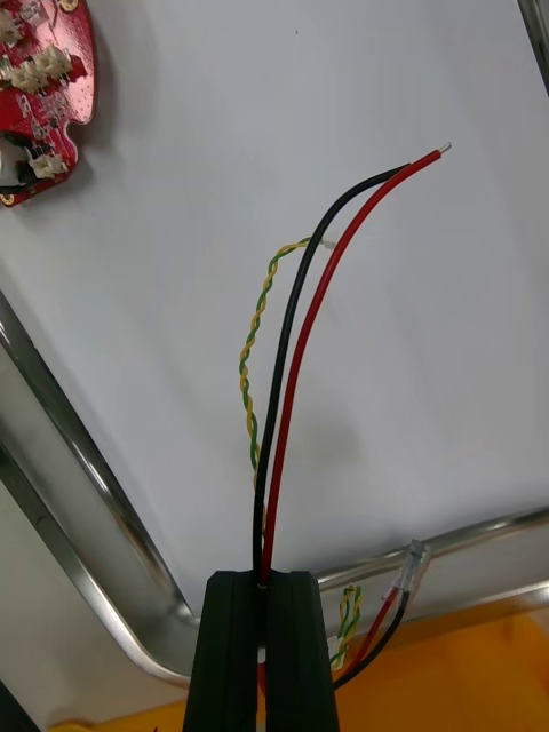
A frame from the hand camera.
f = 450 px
Between the spot at (365, 731) and the spot at (191, 31), the more distant from the lens is the spot at (365, 731).
Measured from the camera, the spot at (450, 462) is 0.19 m away.
The direct distance between the spot at (191, 31) and the spot at (344, 319) works out to 0.11 m.
As far as I can tell, the spot at (386, 405) is 0.18 m from the camera.
The Euclidean distance from the spot at (386, 405) to the spot at (365, 731) measures 0.14 m.
The spot at (268, 22) is at a depth of 0.15 m.
Going straight from the spot at (450, 462) to the spot at (268, 22) covers 0.18 m.
